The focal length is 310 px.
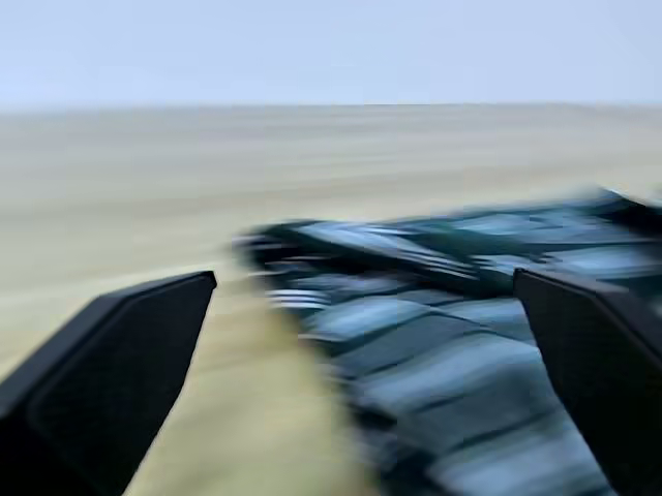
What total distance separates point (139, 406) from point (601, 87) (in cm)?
105.5

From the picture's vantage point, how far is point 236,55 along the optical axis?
0.512 m

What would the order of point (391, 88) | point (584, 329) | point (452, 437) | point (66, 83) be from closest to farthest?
point (584, 329)
point (452, 437)
point (66, 83)
point (391, 88)

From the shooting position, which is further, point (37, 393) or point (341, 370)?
point (341, 370)

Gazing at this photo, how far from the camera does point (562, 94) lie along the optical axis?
0.726 meters

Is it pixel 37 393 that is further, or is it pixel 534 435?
pixel 534 435

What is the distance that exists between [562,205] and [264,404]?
276mm

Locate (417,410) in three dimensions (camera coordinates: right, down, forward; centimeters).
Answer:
(3.0, 5.5, 12.1)

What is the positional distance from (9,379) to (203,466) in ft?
0.306

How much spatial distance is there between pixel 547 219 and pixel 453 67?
540 millimetres

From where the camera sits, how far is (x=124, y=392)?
0.062 m

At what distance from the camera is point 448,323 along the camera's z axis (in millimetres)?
155

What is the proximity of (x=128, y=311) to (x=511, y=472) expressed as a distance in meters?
0.124

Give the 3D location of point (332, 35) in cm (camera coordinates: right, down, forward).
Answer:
(-1.0, -40.0, 53.8)

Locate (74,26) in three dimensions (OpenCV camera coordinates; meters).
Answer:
(-0.365, -0.337, 0.423)

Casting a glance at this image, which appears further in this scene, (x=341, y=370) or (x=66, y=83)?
(x=66, y=83)

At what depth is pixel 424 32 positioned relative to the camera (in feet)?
1.896

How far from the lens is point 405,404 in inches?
4.84

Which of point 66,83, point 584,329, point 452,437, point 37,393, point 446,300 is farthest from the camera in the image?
point 66,83

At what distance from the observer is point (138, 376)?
6.5 centimetres

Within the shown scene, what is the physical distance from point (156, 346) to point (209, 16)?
58.6 centimetres

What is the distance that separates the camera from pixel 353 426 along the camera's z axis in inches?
4.69

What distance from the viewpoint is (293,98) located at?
0.577 metres
